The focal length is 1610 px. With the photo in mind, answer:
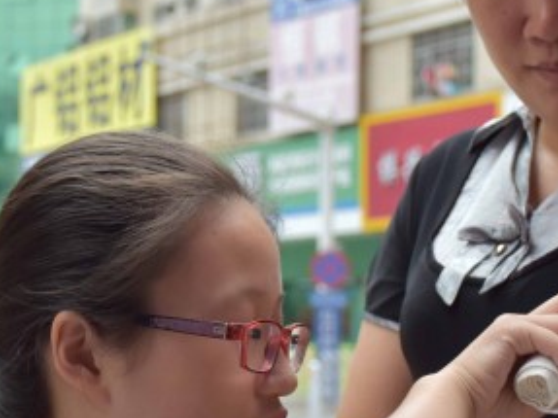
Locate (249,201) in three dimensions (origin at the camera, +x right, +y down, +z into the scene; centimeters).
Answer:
(-3, -1, 155)

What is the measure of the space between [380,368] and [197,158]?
14.8 inches

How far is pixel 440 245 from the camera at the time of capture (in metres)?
1.72

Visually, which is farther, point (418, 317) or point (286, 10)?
point (286, 10)

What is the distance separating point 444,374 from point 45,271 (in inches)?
17.0

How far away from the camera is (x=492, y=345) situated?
127 centimetres

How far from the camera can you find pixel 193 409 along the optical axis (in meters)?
1.43

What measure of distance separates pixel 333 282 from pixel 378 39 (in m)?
8.10

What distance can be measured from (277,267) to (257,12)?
2682 centimetres

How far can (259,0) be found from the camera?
92.1 ft

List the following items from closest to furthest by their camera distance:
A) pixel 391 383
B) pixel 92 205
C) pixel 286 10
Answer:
pixel 92 205
pixel 391 383
pixel 286 10

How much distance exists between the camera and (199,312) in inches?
56.3

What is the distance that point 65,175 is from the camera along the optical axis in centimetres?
153

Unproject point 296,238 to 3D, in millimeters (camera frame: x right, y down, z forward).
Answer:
(302, 510, 28087)

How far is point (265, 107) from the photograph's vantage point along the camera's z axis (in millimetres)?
28278

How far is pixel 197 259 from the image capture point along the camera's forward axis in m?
1.45

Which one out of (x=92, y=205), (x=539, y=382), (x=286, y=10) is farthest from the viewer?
(x=286, y=10)

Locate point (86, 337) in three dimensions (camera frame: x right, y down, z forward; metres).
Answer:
(-0.18, 0.12, 1.46)

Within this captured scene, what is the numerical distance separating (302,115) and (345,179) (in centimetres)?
337

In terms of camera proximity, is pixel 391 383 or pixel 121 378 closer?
pixel 121 378

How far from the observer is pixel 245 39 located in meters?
28.4

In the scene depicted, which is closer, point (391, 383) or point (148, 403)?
point (148, 403)

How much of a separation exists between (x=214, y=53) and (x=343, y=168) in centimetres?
439
